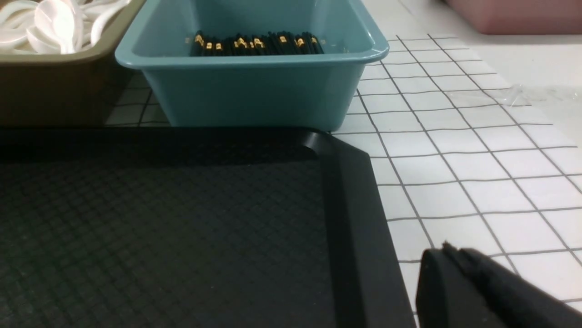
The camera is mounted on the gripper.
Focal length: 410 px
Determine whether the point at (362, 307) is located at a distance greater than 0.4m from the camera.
no
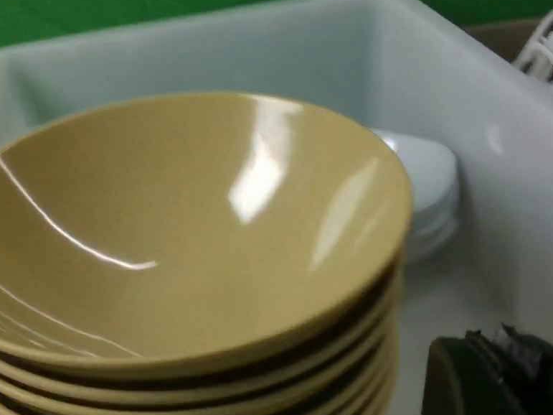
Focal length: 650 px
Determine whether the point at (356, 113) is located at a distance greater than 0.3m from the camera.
yes
